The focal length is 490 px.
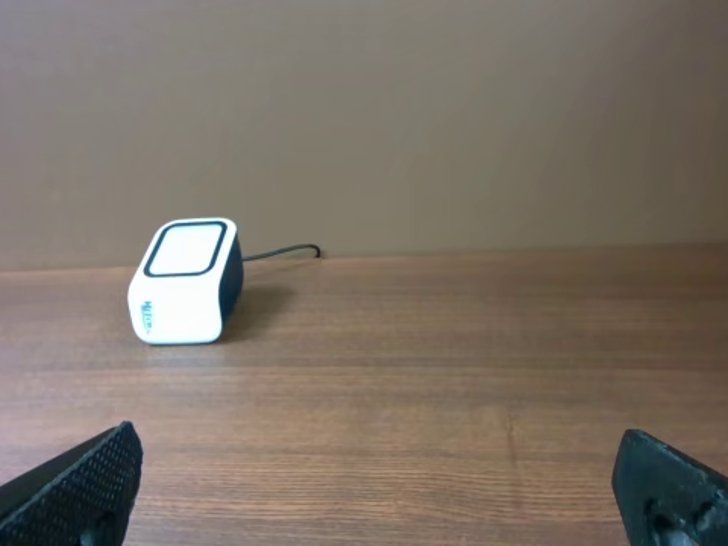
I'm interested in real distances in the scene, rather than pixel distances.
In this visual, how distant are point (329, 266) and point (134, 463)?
521 mm

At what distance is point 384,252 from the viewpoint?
0.63 metres

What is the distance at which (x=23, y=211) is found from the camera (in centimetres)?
64.8

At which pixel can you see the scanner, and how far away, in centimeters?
[185, 284], 46.3 centimeters

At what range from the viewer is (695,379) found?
373 millimetres

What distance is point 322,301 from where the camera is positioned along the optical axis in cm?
53.8

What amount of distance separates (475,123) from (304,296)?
27.3 cm

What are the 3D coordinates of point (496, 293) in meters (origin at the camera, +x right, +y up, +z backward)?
(0.141, -0.022, -0.519)

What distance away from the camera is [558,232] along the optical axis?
59.9 cm

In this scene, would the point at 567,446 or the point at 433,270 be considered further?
the point at 433,270

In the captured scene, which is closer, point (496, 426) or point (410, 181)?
point (496, 426)

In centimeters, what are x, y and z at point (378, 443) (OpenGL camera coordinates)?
(1.0, -11.9, -34.3)

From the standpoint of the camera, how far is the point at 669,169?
552 mm

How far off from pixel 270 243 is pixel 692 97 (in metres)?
0.51

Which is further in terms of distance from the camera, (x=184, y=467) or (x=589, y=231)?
(x=589, y=231)

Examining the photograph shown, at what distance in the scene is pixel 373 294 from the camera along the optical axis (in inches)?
21.21

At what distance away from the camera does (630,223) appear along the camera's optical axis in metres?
0.58

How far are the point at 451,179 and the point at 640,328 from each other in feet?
0.86
